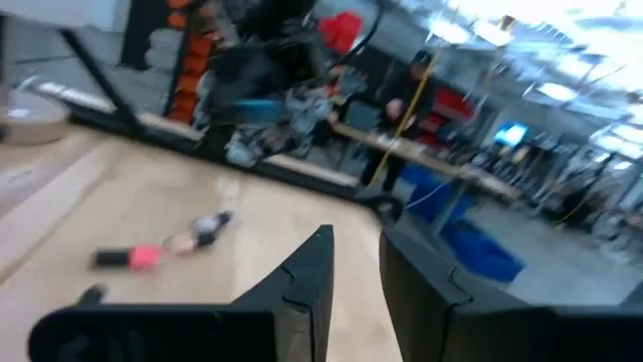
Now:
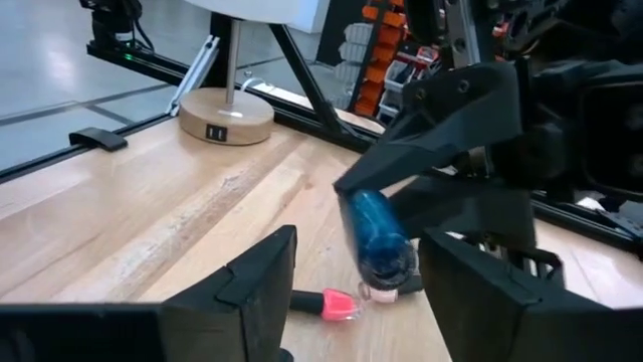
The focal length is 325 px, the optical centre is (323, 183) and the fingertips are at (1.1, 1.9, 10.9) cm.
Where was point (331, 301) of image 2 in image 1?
[140, 254]
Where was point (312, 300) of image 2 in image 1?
[121, 254]
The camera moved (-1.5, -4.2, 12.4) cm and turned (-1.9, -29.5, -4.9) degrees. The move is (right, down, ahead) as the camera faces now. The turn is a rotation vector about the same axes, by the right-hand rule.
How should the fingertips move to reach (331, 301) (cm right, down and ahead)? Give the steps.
In image 1: (140, 254)
Lens distortion: small
With the camera's turn undone = (140, 254) rotated by (1.9, 29.5, 4.9) degrees = (320, 227)
Shift in y = 227 − 301 = -74 px
Pixels from centre = 227 − 183 = 44 px
Depth = (focal length × move down − pixels from centre × move ahead) ÷ shift = (325 × (-4.2) − 44 × 12.4) ÷ (-74) = (-1365 − 545.6) ÷ (-74) = -1910.6 ÷ (-74) = 25.8 cm
Right of the camera = (x − centre x) × depth ÷ focal length = (331 − 323) × 25.8 ÷ 325 = 0.6 cm
Down from the camera = (y − centre y) × depth ÷ focal length = (301 − 183) × 25.8 ÷ 325 = 9.4 cm
From the fingertips = (right, down, depth) − fingertips = (0.6, 9.4, 25.8) − (1.1, 1.9, 10.9) = (-0.5, 7.5, 14.9) cm
Between the fingers? no
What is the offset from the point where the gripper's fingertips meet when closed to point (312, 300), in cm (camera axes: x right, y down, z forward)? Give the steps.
In image 1: (121, 254)
Lens distortion: small
With the camera's turn undone = (121, 254) rotated by (1.9, 29.5, 4.9) degrees = (306, 224)
Shift in y = 224 − 300 = -76 px
Pixels from centre = 224 − 183 = 41 px
Depth = (focal length × move down − pixels from centre × move ahead) ÷ shift = (325 × (-4.2) − 41 × 12.4) ÷ (-76) = (-1365 − 508.4) ÷ (-76) = -1873.4 ÷ (-76) = 24.7 cm
Right of the camera = (x − centre x) × depth ÷ focal length = (312 − 323) × 24.7 ÷ 325 = -0.8 cm
Down from the camera = (y − centre y) × depth ÷ focal length = (300 − 183) × 24.7 ÷ 325 = 8.9 cm
From the fingertips = (right, down, depth) − fingertips = (-0.8, 8.9, 24.7) − (1.1, 1.9, 10.9) = (-1.9, 7.0, 13.8) cm
Between the fingers? no
